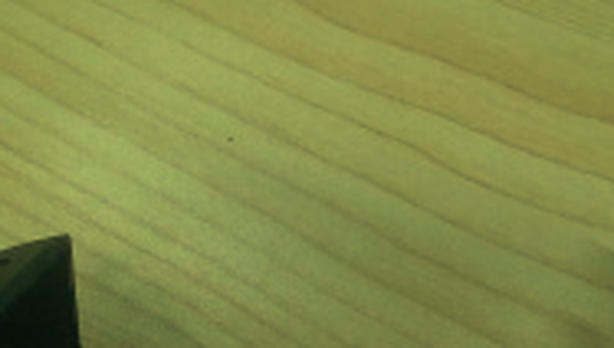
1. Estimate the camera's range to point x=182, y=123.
0.123 m.
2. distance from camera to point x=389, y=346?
0.102 m.
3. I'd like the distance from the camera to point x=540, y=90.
0.128 m.
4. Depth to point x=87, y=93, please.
0.127 m.
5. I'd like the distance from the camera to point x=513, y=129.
0.123 m.
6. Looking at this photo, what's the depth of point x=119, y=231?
0.111 m.
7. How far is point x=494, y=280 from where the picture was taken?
0.108 m.
